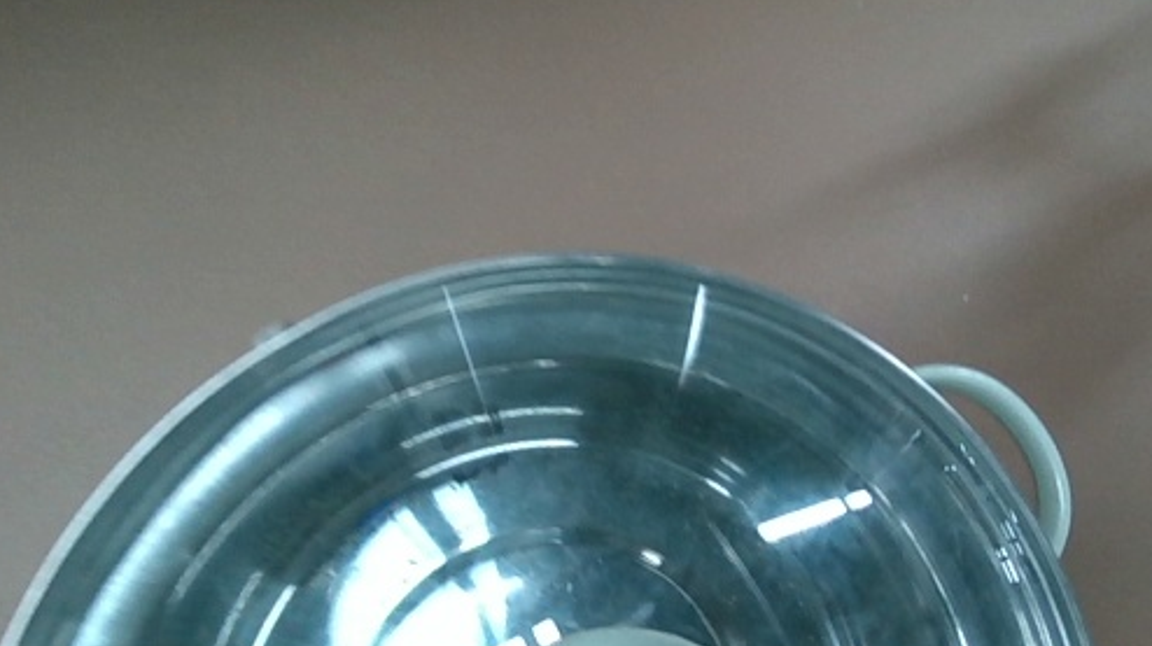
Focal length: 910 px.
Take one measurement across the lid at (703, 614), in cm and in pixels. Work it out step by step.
True size ≈ 22.6 cm
Edge pixels: (22, 614), (1076, 614)
Apparent size = 1076 - 22 = 1054 px
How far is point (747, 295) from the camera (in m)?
0.217
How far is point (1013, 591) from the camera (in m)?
0.218
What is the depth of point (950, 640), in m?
0.227
